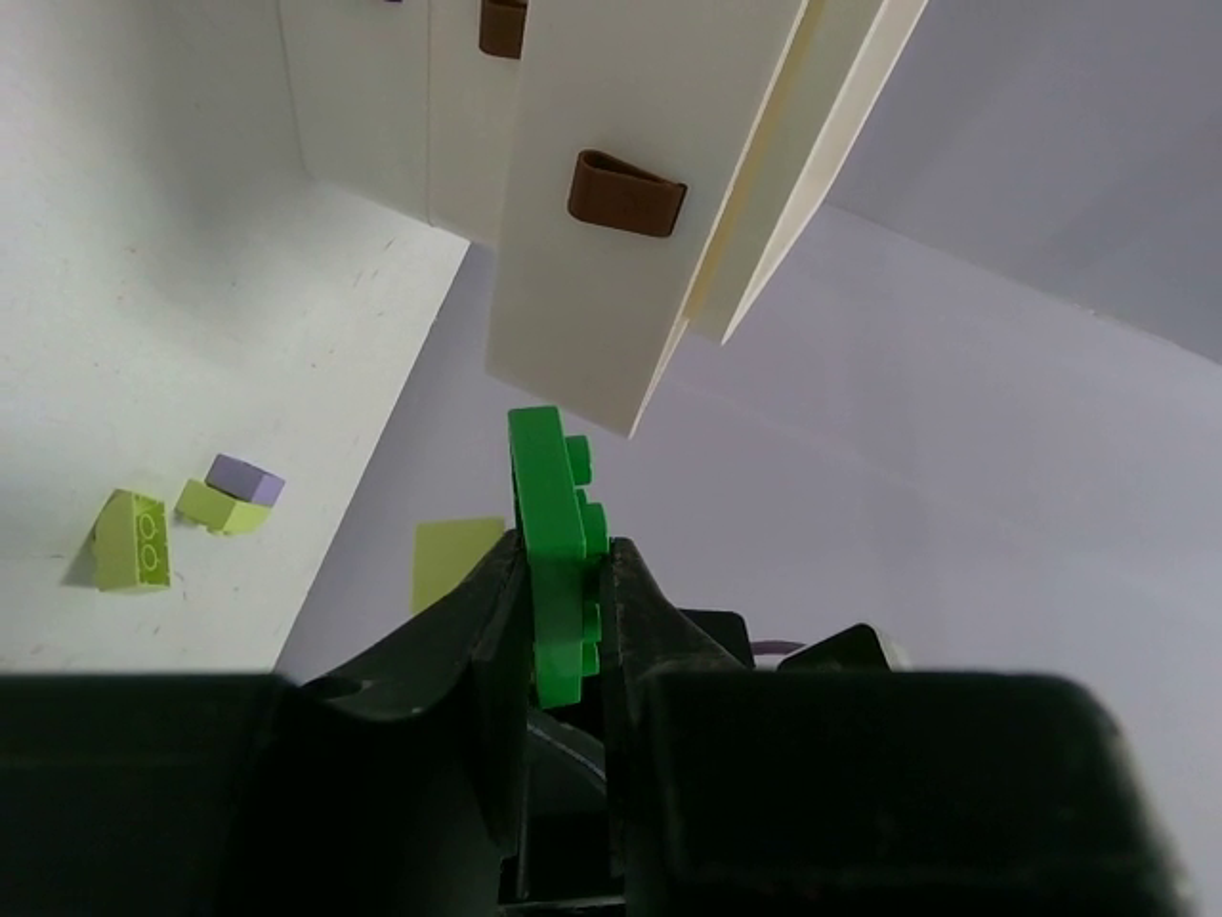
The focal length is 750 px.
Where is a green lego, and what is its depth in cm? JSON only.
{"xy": [128, 530], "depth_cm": 36.8}
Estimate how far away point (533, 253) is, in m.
0.285
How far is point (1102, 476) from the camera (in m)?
0.754
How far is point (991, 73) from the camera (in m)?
0.550
